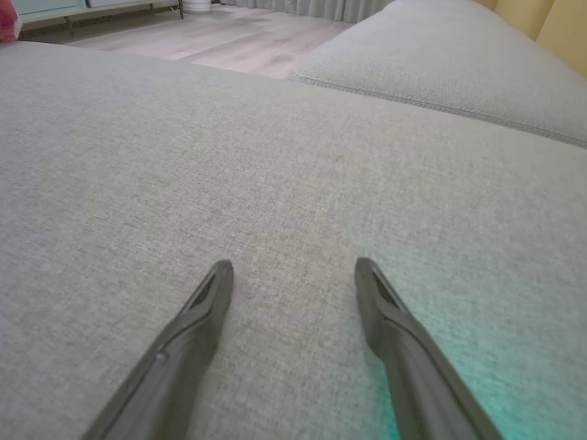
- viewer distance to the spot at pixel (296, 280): 10.3cm
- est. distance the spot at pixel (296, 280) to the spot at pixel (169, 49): 216.8cm
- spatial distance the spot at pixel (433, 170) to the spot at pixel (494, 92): 36.3cm
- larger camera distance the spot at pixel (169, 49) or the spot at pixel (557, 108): the spot at pixel (169, 49)
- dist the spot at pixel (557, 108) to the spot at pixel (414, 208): 43.3cm
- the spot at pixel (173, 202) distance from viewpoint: 12.8cm
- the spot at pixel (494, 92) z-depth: 42.7cm
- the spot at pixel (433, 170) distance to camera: 16.6cm
